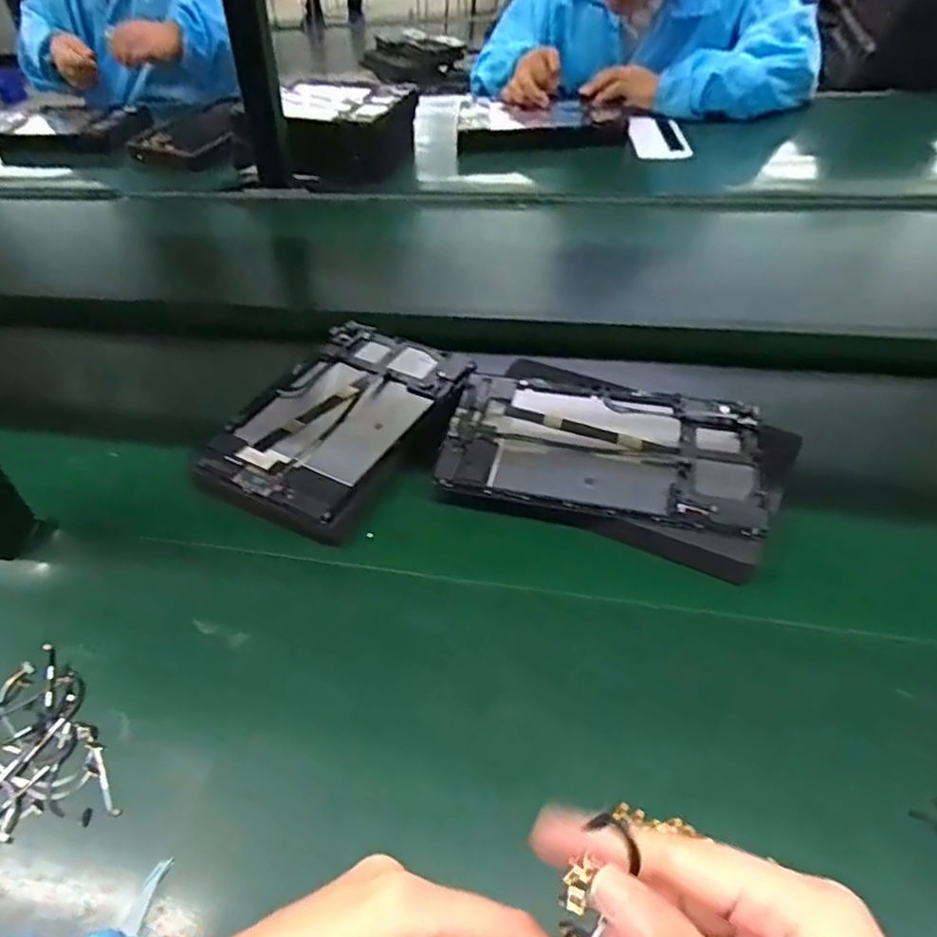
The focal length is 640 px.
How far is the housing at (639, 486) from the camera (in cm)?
51.5
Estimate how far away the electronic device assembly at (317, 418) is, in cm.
56.9
